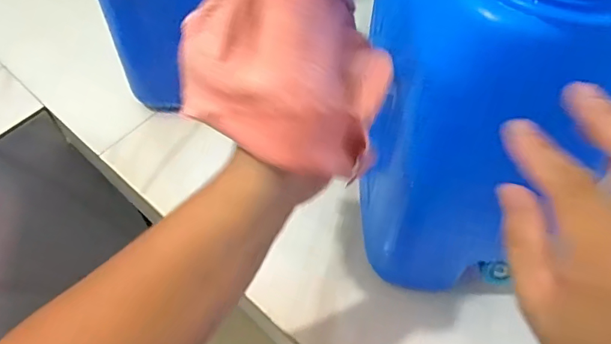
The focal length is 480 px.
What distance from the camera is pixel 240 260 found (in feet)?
0.970

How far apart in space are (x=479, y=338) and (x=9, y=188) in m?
0.709

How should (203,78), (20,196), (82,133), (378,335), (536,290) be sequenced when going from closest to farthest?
(536,290)
(203,78)
(378,335)
(82,133)
(20,196)

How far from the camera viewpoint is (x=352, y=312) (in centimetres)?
55.8

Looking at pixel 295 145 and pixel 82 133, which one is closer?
pixel 295 145

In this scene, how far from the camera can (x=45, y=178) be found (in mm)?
801

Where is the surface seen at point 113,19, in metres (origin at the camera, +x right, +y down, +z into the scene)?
(-0.242, -0.191, 0.578)

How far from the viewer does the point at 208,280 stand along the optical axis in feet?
0.958

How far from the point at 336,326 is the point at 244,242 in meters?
0.297

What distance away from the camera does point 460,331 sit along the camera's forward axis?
1.787 ft

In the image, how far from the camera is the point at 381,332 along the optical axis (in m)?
0.549

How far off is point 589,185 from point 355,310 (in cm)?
37.2

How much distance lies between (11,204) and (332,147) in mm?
700

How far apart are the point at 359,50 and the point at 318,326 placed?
33.9cm

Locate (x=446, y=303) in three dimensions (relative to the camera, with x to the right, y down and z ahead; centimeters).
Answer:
(15.7, 14.6, 55.8)

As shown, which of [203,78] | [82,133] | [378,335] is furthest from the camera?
[82,133]

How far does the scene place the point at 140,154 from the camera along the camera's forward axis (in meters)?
0.686

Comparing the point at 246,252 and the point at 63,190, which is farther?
the point at 63,190

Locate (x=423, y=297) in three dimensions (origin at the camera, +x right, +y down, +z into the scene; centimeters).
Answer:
(13.3, 14.1, 56.4)

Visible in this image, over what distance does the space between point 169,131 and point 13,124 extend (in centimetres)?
23.5

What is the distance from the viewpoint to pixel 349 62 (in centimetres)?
31.7

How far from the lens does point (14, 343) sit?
292 millimetres

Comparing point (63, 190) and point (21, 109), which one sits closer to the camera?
point (21, 109)
